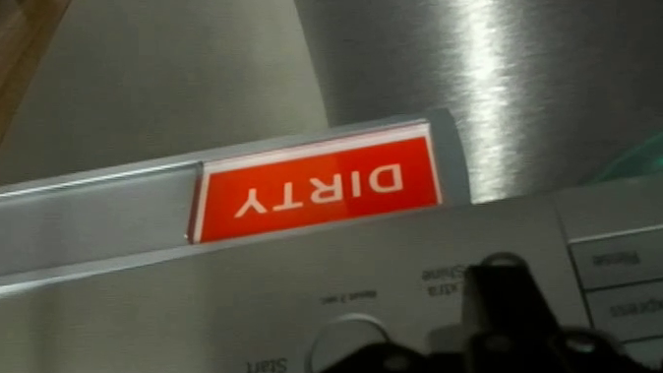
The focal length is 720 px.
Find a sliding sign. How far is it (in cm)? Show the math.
Position in the image: (361, 175)
Edges: (197, 203), (432, 163)
Apparent size = sqrt((432 - 197)^2 + (203 - 163)^2) = 238 px
True size ≈ 7.8 cm
Distance from the camera = focal length * true size / apparent size = 720 * 7.8 / 238 = 23.6 cm
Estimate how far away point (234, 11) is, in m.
0.343
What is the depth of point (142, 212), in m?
0.237
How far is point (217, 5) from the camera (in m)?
0.351
